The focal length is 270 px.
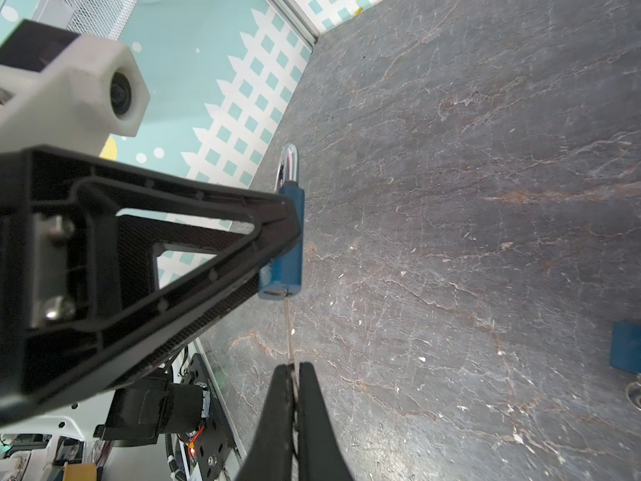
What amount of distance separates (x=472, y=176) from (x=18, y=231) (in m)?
0.312

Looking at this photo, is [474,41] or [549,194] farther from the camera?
[474,41]

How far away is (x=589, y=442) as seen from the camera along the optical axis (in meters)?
0.175

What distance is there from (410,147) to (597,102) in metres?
0.153

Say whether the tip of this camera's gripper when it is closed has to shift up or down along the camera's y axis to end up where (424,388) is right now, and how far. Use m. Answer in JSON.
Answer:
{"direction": "down", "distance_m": 0.068}

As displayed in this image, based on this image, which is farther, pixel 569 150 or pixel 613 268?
pixel 569 150

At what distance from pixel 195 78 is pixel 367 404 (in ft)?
2.178

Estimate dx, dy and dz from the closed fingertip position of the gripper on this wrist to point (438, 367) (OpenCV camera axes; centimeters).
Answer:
(10.6, 5.1, 14.2)

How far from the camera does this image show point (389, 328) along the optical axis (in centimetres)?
27.7

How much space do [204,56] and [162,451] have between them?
757mm

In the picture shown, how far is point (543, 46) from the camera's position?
27.0cm

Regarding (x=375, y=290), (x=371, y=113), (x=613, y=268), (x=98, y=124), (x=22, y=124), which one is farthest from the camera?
(x=371, y=113)

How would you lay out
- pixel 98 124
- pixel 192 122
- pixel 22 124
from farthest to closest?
pixel 192 122 → pixel 98 124 → pixel 22 124

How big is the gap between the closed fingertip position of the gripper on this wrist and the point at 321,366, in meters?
0.235

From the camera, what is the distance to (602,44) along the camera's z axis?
23.8 centimetres

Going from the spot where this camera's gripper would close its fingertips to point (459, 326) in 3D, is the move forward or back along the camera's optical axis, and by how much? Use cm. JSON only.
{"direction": "forward", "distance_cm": 14.2}

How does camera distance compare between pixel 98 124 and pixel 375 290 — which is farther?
pixel 375 290

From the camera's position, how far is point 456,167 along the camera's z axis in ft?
0.944

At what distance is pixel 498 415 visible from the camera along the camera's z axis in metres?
0.204

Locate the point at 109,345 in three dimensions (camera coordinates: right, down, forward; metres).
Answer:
(-0.051, 0.024, 0.061)

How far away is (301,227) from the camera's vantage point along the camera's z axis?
97mm

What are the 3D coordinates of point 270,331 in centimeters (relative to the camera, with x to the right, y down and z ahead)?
(-7.6, 12.4, 39.6)

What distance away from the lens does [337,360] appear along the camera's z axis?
0.303 m

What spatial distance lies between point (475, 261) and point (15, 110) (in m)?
0.296

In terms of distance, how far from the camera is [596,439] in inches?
6.83

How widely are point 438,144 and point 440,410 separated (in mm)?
245

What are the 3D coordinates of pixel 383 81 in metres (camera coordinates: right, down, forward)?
(0.094, -0.231, 0.418)
